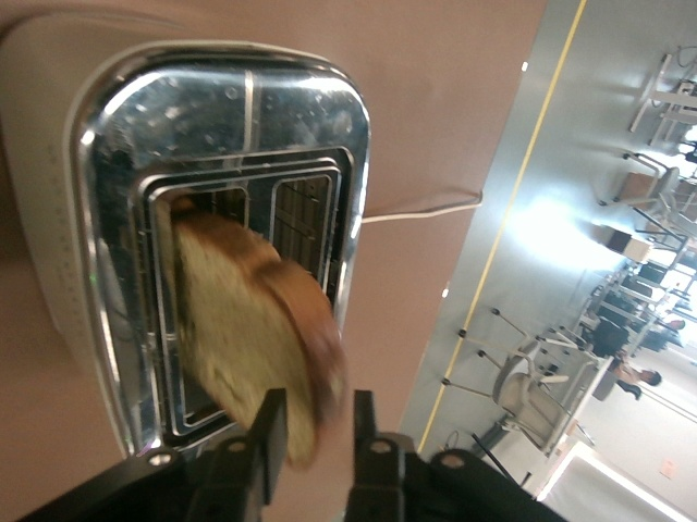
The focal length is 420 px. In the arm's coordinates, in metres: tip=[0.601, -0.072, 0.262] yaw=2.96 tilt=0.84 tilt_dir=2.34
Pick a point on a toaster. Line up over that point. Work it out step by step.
Toaster: at (129, 114)
Where the gripper would land: (323, 415)
Offset right in the image ≈ -0.016 m
Offset up in the image ≈ 0.103 m
Image right, in the arm's axes = (cos(yaw), sin(yaw)) = (cos(2.96), sin(2.96)) = (-0.984, 0.181)
Image up, in the arm's axes = (-sin(yaw), cos(yaw)) = (-0.181, -0.984)
Move = offset right × image right + offset up × image up = -0.016 × (-0.984, 0.181) + 0.103 × (-0.181, -0.984) = (-0.003, -0.104) m
New position = tip + move = (0.601, -0.072) + (-0.003, -0.104) = (0.598, -0.176) m
Length of the move = √((-0.003)² + (-0.104)²) = 0.104 m
Lined up already (within 0.02 m)? 0.104 ≥ 0.02, so no
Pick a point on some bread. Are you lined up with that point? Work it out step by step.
Bread: at (257, 326)
Where the gripper would land: (323, 415)
Offset right in the image ≈ -0.007 m
Offset up in the image ≈ 0.031 m
Image right, in the arm's axes = (cos(yaw), sin(yaw)) = (cos(2.96), sin(2.96)) = (-0.984, 0.181)
Image up, in the arm's axes = (-sin(yaw), cos(yaw)) = (-0.181, -0.984)
Move = offset right × image right + offset up × image up = -0.007 × (-0.984, 0.181) + 0.031 × (-0.181, -0.984) = (0.001, -0.032) m
New position = tip + move = (0.601, -0.072) + (0.001, -0.032) = (0.602, -0.104) m
Length of the move = √(0.001² + (-0.032)²) = 0.032 m
Lined up (within 0.02 m)? 0.032 ≥ 0.02, so no
